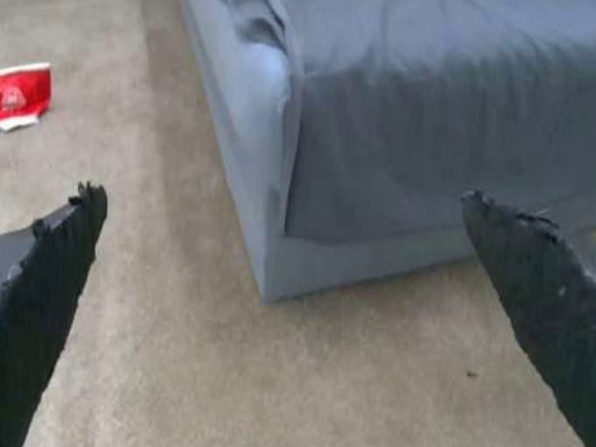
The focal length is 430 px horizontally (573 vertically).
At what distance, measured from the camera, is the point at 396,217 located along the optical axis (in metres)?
0.54

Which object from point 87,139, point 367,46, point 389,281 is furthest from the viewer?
point 87,139

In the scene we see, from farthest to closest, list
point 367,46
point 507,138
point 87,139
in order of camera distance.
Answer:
point 87,139 > point 507,138 > point 367,46

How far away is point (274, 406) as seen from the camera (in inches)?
22.00

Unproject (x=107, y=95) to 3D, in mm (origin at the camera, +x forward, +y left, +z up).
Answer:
(987, 459, 232)

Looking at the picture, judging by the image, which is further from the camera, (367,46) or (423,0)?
(423,0)

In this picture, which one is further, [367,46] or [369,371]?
[369,371]

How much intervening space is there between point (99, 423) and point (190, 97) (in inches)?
25.44

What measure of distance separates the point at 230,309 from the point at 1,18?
3.750ft

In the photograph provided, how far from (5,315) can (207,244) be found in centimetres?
65.9

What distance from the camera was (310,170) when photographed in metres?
0.46

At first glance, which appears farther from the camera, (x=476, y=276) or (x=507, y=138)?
(x=476, y=276)

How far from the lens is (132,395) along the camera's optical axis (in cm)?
54.3

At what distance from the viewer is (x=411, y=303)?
68.5cm

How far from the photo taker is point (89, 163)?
2.695 ft

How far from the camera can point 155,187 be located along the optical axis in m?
0.80

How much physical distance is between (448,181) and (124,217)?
20.81 inches

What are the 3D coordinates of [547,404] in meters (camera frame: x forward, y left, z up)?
(0.599, -0.321, -0.176)

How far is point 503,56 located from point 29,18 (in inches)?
52.15

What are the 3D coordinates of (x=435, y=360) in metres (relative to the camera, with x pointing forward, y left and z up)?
(0.626, -0.189, -0.143)

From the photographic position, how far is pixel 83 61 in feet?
3.54

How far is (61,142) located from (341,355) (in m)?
0.66

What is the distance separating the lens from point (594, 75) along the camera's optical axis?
546mm
